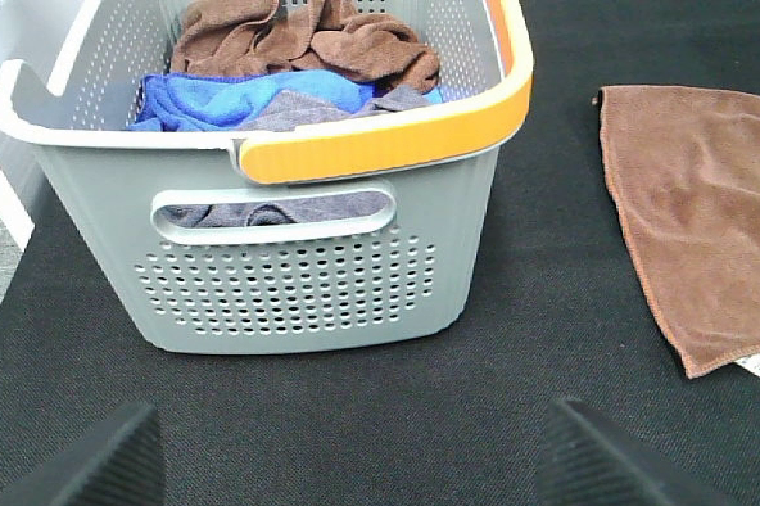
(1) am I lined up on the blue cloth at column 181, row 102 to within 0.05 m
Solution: no
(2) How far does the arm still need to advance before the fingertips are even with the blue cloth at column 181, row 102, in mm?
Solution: 405 mm
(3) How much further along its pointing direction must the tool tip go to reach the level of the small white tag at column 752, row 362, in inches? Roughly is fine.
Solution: 10 in
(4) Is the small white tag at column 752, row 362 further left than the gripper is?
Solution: no
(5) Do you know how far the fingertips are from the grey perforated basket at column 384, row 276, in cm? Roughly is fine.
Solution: 25 cm
